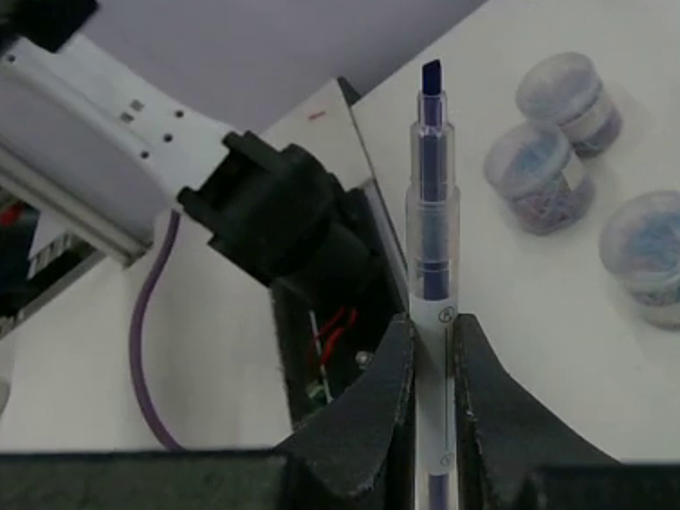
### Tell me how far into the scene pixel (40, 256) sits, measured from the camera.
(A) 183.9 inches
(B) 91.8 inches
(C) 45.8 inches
C

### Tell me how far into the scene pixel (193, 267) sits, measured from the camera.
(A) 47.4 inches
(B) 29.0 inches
B

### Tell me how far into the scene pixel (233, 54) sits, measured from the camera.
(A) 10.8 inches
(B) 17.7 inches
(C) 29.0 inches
C

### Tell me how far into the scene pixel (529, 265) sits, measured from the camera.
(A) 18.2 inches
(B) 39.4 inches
A

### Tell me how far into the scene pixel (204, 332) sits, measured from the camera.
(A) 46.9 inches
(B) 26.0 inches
B

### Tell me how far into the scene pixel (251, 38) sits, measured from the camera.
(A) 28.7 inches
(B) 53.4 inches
A

